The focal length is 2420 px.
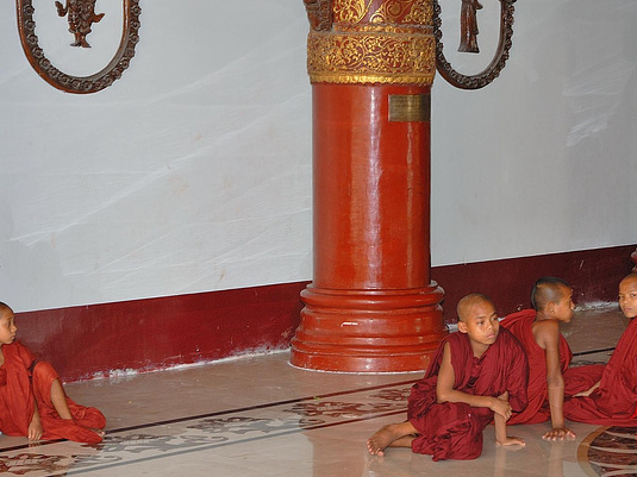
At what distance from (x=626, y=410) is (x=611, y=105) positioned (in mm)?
6866

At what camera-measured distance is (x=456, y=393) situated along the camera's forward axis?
33.4 ft

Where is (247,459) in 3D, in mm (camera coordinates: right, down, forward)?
(-295, 913, 9972)

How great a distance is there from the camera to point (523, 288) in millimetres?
16826

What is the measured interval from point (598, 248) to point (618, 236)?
1.27ft

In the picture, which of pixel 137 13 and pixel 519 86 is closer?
pixel 137 13

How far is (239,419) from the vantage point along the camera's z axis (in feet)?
37.1

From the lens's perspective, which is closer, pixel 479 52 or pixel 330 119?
pixel 330 119

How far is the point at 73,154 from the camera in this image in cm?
1261

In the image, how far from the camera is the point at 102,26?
12.7 meters

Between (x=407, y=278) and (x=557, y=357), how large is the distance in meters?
2.80

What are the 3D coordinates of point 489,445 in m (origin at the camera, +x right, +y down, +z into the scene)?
(0.74, 0.89, 10.44)

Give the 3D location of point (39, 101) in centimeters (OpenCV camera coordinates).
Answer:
(-142, -70, 1229)

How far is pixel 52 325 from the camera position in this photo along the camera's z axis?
1255 cm

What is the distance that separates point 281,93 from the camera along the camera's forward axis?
46.6 ft

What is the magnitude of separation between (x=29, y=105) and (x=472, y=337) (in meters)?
3.02

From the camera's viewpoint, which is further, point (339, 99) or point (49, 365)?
point (339, 99)

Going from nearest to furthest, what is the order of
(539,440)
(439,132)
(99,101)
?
(539,440), (99,101), (439,132)

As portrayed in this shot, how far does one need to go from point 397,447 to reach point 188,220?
3564 millimetres

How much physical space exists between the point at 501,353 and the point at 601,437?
694 millimetres

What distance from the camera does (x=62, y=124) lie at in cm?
1249

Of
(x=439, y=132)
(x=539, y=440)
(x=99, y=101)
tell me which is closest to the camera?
(x=539, y=440)

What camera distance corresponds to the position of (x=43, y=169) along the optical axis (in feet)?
40.7
